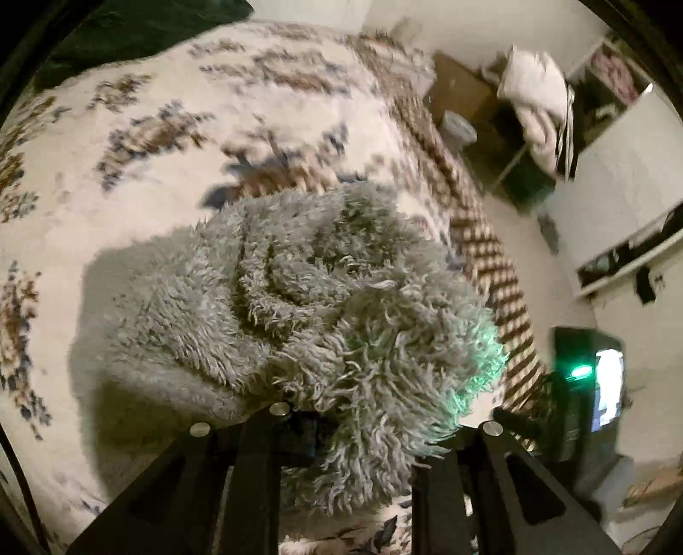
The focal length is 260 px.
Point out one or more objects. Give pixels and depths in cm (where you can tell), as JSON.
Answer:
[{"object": "grey fluffy pants", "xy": [307, 308]}, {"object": "floral bedspread", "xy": [170, 106], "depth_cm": 34.1}, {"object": "dark green cloth", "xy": [127, 25]}, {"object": "green light", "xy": [585, 371]}]

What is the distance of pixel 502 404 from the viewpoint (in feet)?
1.091

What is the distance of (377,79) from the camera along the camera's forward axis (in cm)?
61.6

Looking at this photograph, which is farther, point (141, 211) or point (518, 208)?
point (518, 208)

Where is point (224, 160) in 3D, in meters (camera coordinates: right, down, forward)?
(-0.179, -0.192, 0.328)

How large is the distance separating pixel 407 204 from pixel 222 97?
17.09 inches

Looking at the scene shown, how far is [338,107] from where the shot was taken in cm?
46.6

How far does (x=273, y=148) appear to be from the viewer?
1.195ft

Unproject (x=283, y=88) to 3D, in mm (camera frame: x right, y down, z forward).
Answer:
(-137, -452, 451)

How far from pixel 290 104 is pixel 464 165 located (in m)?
1.555

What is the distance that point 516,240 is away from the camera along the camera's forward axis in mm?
1462

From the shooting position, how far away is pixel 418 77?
107.0 centimetres

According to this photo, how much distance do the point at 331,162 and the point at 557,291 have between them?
2017 mm

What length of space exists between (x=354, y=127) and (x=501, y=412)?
52.1 cm

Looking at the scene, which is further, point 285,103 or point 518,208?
point 518,208

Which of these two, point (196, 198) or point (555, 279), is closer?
point (196, 198)

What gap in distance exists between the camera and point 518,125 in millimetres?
1144

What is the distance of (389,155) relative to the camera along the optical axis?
1.447ft
